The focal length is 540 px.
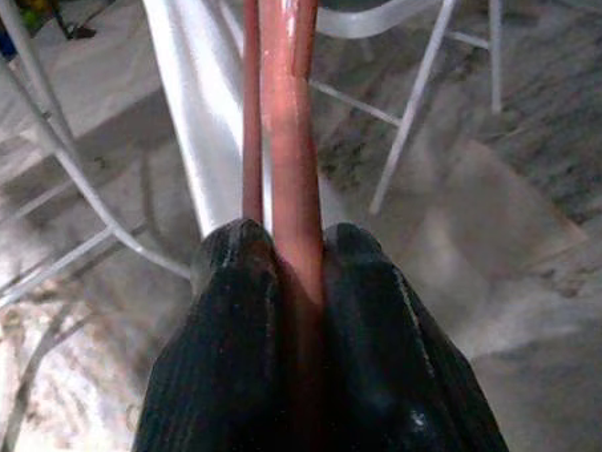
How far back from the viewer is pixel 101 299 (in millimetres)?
1024

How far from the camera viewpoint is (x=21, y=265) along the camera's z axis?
112.7 centimetres

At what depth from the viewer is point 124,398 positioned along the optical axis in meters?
0.878

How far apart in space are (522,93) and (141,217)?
0.882 meters

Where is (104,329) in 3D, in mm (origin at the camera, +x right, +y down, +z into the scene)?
(-369, 194, 977)

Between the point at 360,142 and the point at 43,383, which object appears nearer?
the point at 43,383

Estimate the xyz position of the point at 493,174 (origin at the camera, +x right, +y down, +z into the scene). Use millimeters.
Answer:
(371, -98, 1072)

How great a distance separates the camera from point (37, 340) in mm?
984

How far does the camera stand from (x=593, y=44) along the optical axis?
51.40 inches

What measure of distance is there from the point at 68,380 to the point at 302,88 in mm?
965

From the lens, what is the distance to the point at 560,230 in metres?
0.964

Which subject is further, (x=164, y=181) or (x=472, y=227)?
(x=164, y=181)

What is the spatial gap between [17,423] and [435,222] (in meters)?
0.822

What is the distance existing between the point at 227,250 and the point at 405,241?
3.085 feet

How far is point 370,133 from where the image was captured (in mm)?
1210

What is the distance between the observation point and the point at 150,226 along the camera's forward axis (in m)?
1.134

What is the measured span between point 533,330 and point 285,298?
876 mm

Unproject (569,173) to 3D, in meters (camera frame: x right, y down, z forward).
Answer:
(0.498, -0.097, 1.044)

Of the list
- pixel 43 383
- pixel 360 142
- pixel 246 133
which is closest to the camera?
pixel 246 133

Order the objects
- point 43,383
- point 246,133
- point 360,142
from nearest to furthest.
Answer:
1. point 246,133
2. point 43,383
3. point 360,142

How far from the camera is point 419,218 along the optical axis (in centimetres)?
102.6

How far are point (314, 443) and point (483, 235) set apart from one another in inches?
38.04

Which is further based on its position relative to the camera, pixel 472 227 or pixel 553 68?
pixel 553 68
